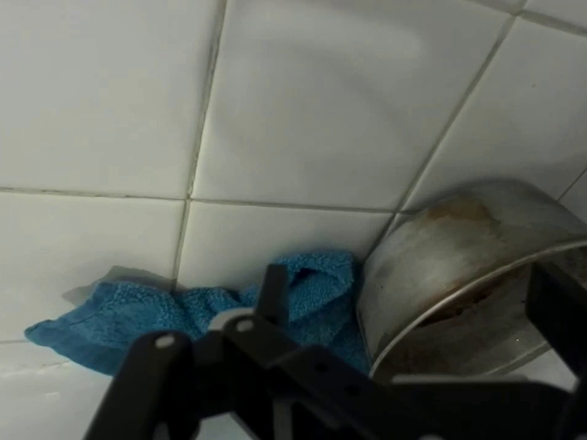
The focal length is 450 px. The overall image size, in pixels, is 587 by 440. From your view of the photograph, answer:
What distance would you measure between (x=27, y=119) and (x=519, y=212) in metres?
0.213

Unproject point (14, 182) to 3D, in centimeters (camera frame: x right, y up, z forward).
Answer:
(-10.5, 1.4, 17.9)

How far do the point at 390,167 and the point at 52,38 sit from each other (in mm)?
144

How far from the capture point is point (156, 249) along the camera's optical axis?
0.218 m

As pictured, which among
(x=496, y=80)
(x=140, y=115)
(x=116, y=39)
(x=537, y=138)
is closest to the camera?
(x=116, y=39)

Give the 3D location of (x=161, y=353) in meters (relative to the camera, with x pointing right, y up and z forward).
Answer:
(-0.030, -0.030, 0.104)

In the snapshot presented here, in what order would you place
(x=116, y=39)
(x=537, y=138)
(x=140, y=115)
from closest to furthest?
1. (x=116, y=39)
2. (x=140, y=115)
3. (x=537, y=138)

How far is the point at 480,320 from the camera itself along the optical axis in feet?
1.029

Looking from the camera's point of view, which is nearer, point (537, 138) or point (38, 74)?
point (38, 74)

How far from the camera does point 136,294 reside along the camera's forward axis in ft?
0.703

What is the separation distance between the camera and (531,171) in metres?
0.243

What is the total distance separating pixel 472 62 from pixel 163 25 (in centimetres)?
12.3

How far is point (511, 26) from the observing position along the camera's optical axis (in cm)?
17.8

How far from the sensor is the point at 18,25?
14.1cm

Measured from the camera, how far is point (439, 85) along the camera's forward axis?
0.190 m

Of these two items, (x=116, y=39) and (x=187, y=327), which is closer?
(x=116, y=39)

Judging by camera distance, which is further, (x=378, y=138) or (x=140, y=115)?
(x=378, y=138)

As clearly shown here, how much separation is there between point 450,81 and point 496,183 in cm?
7.7

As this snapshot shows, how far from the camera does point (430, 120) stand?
0.202m

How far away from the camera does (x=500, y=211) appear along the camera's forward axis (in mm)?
218

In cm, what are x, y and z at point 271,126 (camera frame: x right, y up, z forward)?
(-0.9, 3.8, 18.5)

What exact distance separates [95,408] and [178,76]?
200 mm

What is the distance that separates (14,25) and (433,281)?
0.182 metres
